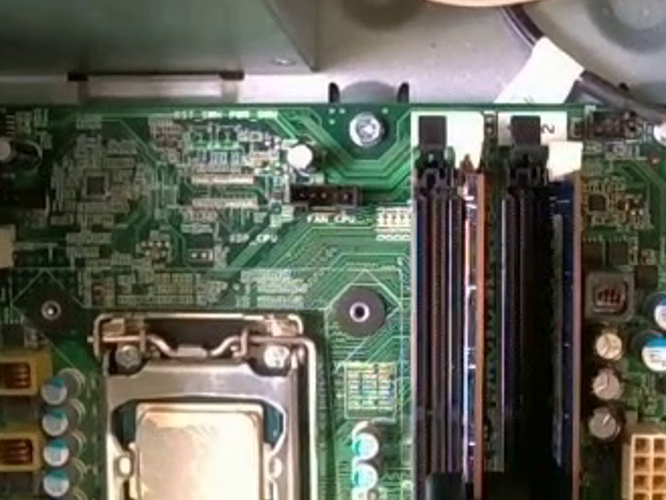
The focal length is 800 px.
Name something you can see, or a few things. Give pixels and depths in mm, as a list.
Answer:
- ram [472,391]: 161 mm
- board [231,209]: 196 mm
- socket [201,472]: 194 mm
- seated stick [559,308]: 167 mm

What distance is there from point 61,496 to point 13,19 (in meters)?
0.112

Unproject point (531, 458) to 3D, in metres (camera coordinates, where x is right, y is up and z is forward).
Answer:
(0.042, -0.044, 0.166)

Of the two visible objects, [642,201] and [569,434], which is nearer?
[569,434]

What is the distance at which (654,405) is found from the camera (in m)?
0.184

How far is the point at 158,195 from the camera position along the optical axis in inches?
7.79

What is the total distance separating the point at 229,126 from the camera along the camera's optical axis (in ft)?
0.642

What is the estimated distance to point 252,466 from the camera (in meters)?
0.193

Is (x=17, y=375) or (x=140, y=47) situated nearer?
(x=140, y=47)

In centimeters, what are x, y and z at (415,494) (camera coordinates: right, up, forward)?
(1.8, -5.1, 16.7)

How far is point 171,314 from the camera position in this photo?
0.196m

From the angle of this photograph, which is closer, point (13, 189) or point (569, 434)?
point (569, 434)

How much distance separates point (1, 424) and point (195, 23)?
113 mm

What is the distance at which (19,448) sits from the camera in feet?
0.653

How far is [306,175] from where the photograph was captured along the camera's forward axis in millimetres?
194

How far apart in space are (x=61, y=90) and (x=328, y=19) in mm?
68

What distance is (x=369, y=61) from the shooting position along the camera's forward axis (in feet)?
0.658

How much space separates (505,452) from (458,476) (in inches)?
0.59
